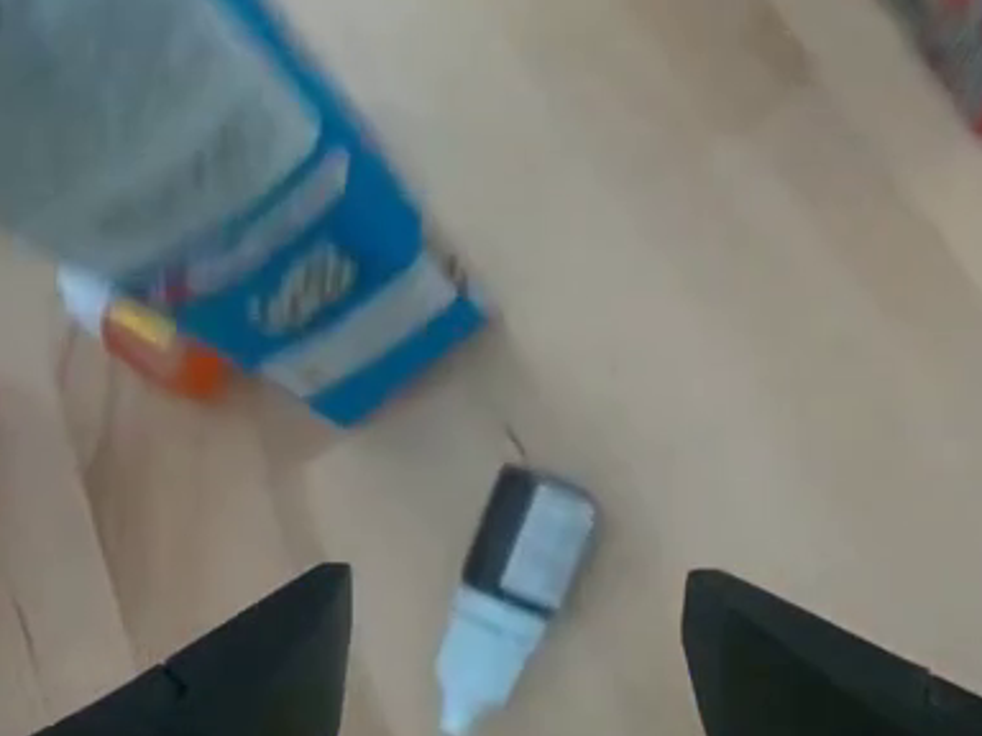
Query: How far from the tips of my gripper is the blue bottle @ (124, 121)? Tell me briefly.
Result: The straight-line distance between the gripper tips and the blue bottle @ (124, 121) is 7.4 cm.
